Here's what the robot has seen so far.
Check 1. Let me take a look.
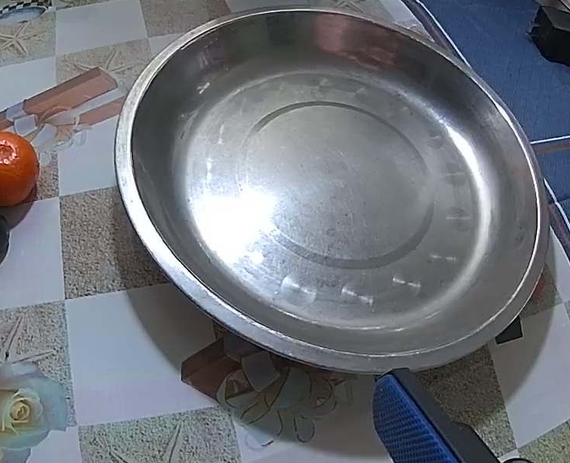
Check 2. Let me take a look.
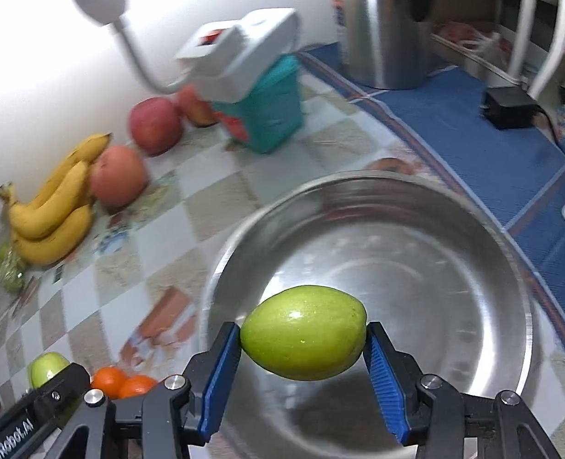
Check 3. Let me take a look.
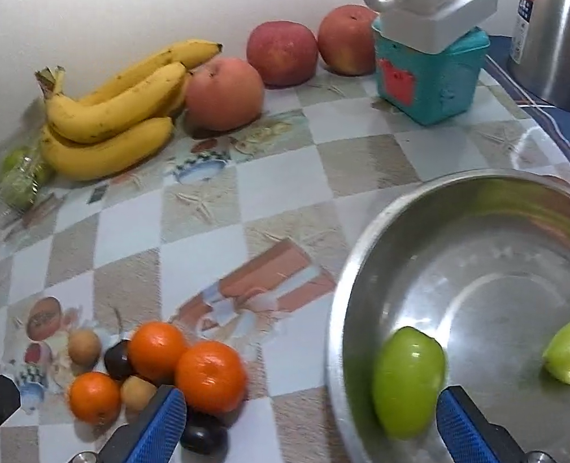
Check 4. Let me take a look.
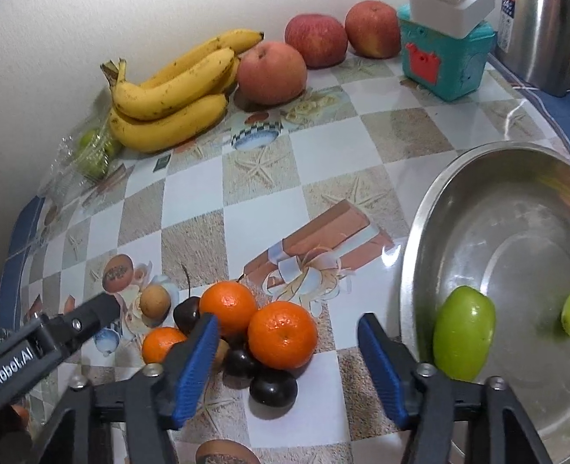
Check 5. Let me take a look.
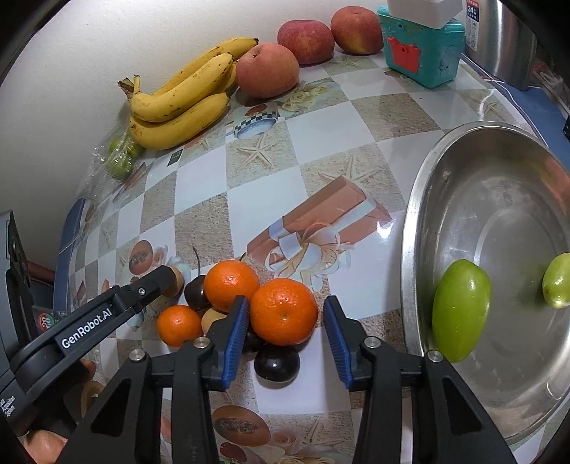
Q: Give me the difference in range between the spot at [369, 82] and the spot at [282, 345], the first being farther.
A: about 0.057 m
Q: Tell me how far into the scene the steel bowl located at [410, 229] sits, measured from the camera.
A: about 0.100 m
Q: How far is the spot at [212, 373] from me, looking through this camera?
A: about 0.064 m
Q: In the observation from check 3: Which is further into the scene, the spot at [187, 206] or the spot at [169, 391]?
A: the spot at [187, 206]
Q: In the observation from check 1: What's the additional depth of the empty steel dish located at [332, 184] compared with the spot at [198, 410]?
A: about 0.073 m
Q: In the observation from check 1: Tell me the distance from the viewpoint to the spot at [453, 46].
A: about 0.354 m
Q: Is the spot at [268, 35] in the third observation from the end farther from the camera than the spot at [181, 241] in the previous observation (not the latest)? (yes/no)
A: yes
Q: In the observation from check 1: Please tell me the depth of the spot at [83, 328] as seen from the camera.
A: about 0.199 m
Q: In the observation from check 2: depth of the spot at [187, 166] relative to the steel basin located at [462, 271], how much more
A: about 0.129 m
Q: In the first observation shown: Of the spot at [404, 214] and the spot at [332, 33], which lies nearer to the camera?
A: the spot at [404, 214]
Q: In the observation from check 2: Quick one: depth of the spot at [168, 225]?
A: about 0.272 m
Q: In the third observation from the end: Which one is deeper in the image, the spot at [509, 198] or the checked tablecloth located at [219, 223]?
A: the checked tablecloth located at [219, 223]
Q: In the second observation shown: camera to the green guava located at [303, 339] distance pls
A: about 0.093 m
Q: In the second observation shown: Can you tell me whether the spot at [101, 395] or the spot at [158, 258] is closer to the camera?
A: the spot at [101, 395]
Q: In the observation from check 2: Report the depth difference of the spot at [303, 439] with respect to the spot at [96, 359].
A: about -0.066 m
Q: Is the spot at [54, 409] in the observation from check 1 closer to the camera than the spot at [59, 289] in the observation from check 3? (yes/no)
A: yes
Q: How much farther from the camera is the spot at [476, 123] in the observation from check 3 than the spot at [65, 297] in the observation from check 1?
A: 0.069 m
